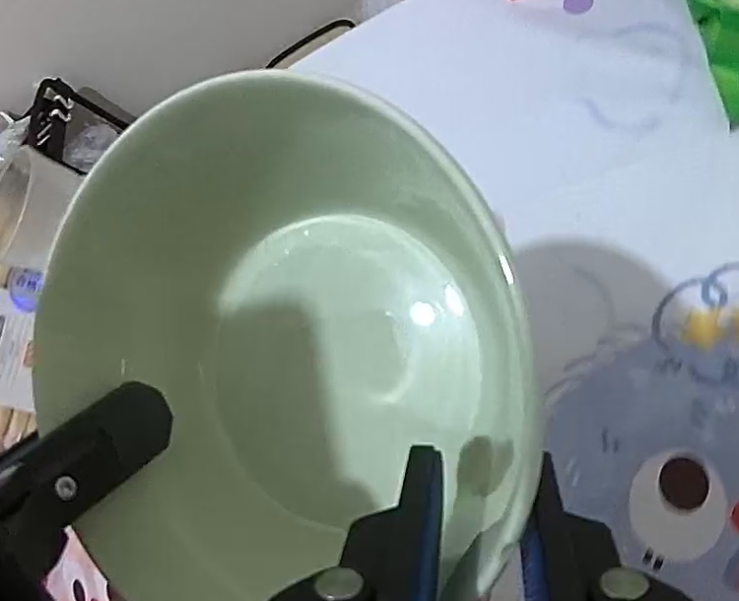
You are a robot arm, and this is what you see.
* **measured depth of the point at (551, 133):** 27 cm.
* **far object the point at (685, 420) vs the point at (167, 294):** The point at (685, 420).
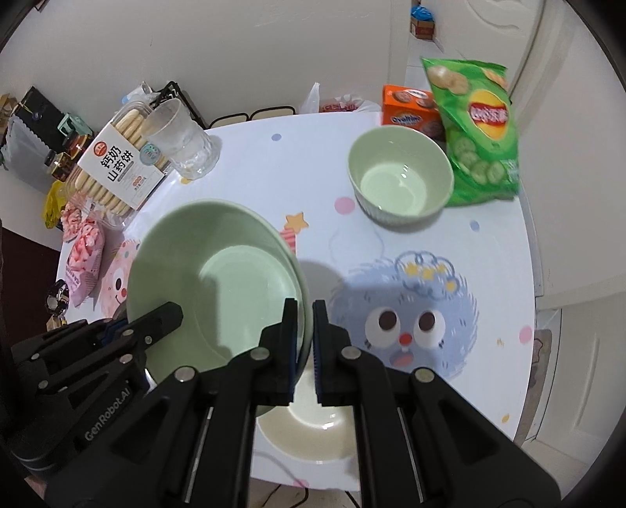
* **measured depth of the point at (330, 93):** 88 cm.
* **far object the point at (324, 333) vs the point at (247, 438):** The point at (324, 333).
